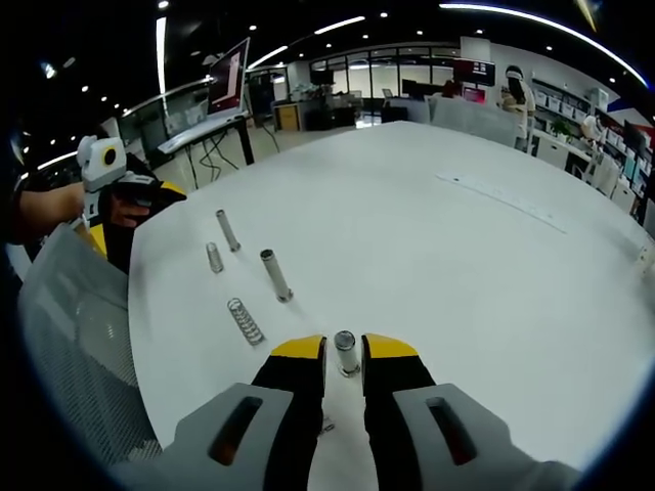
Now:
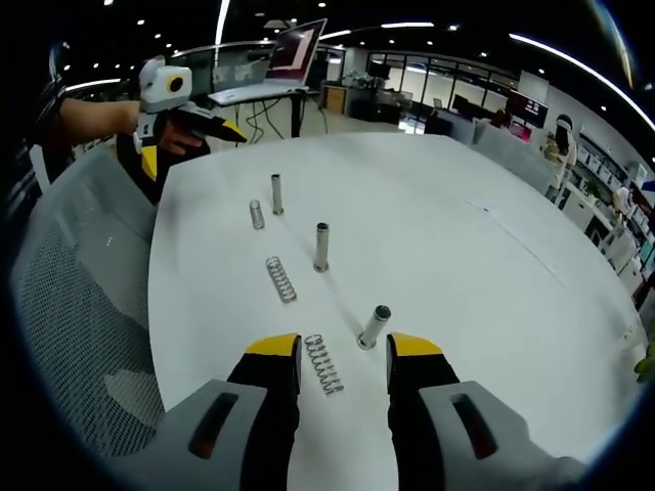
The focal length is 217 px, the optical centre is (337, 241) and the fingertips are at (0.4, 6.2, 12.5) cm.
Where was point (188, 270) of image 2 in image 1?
[162, 332]
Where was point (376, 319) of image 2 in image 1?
[338, 350]
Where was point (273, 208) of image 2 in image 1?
[230, 245]
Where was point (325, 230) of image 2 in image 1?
[271, 257]
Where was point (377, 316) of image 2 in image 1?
[338, 347]
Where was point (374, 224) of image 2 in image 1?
[335, 232]
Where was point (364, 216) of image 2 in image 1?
[324, 226]
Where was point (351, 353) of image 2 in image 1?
[336, 381]
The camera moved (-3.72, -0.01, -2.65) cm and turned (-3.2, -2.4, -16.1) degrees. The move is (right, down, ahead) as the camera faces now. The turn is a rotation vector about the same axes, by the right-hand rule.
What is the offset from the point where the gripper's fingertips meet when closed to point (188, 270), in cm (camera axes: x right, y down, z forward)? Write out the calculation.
In image 1: (162, 332)
Lens distortion: too large to triangulate
Depth ≈ 20.8 cm
Right of the camera ≈ -17.3 cm
Down from the camera ≈ 3.3 cm
From the fingertips = (right, down, depth) − fingertips = (-17.3, 3.3, 20.8) − (0.4, 6.2, 12.5) = (-17.7, -2.9, 8.3) cm
Between the fingers? no
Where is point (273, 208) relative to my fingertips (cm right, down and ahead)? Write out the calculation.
In image 1: (230, 245)
Lens distortion: too large to triangulate
Depth ≈ 29.7 cm
Right of the camera ≈ -9.0 cm
Down from the camera ≈ -4.8 cm
From the fingertips = (right, down, depth) − fingertips = (-9.0, -4.8, 29.7) − (0.4, 6.2, 12.5) = (-9.4, -11.0, 17.2) cm
Between the fingers? no
